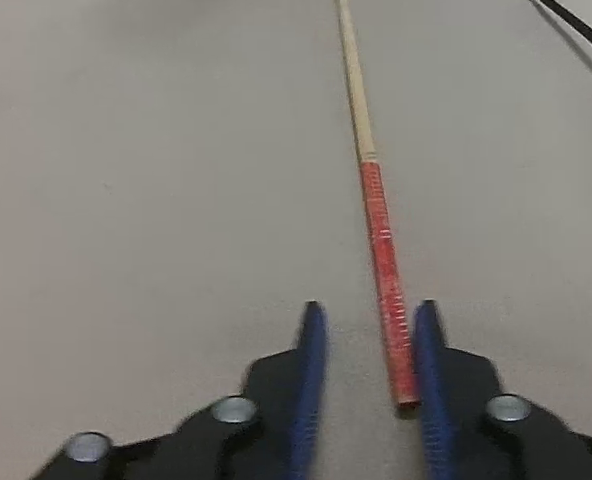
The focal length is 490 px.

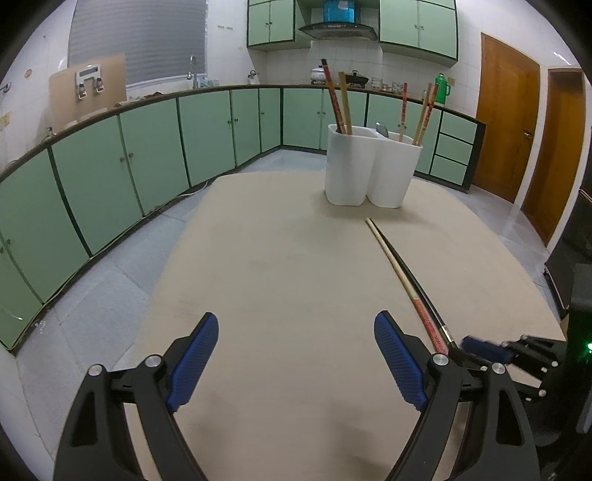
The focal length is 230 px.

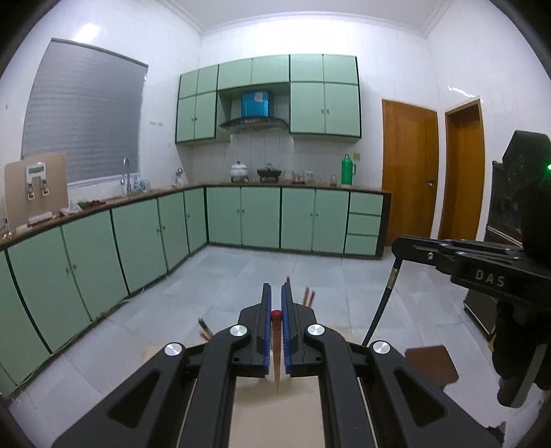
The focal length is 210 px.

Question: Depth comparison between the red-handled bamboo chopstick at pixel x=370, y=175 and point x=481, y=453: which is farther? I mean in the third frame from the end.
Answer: The red-handled bamboo chopstick at pixel x=370, y=175

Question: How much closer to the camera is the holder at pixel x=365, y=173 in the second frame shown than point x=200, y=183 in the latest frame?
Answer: 2344 mm

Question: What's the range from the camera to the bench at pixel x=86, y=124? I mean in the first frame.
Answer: 190 mm

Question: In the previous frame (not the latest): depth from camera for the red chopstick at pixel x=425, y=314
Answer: 200 mm

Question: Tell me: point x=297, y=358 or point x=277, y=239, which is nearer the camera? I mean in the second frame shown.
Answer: Point x=297, y=358

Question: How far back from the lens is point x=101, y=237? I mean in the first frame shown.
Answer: 156 mm

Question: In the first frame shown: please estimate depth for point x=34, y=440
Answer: 119 mm

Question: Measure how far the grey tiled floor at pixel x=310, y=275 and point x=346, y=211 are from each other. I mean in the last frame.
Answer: 791 mm

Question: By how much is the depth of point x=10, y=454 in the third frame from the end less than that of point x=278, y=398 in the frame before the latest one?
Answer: 31 mm

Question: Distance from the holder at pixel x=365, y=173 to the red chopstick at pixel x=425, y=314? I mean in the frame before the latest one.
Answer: 226 mm

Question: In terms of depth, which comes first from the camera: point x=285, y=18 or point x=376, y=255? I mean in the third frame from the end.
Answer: Point x=376, y=255

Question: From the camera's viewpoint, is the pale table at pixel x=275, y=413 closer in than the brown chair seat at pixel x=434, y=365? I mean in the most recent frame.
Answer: Yes

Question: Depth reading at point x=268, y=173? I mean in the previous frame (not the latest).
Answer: 468 mm

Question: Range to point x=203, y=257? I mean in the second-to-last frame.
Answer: 266 mm

